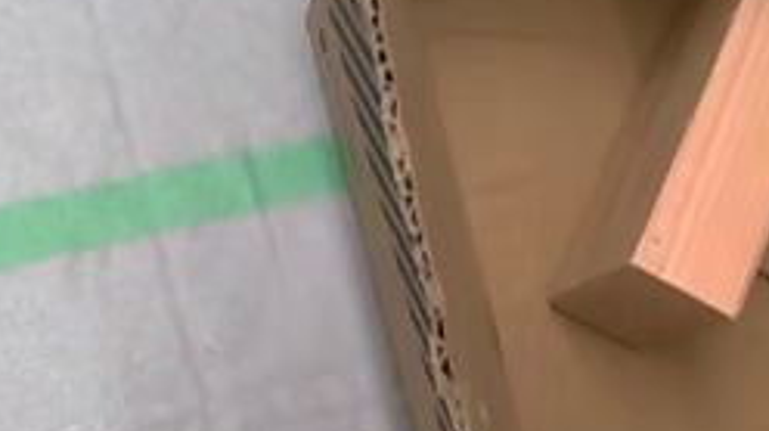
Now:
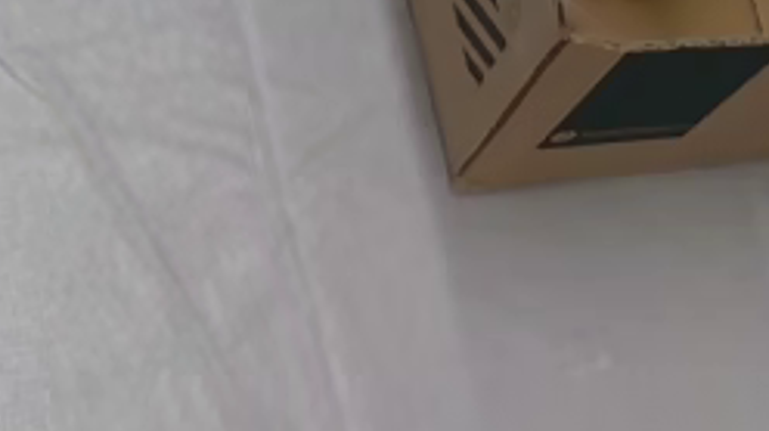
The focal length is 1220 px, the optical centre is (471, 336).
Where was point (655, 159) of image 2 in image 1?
out of view
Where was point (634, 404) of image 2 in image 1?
out of view
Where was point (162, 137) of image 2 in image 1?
out of view
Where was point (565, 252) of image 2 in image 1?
out of view
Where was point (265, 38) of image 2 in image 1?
out of view
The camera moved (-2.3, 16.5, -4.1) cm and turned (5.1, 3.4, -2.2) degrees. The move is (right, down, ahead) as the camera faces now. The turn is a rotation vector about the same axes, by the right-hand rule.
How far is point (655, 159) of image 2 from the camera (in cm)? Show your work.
Same point in image 1: out of view, so can't triangulate
Depth by eye ≈ 41.1 cm
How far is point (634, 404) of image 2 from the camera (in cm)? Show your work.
Same point in image 1: out of view, so can't triangulate
Depth by eye ≈ 40.6 cm
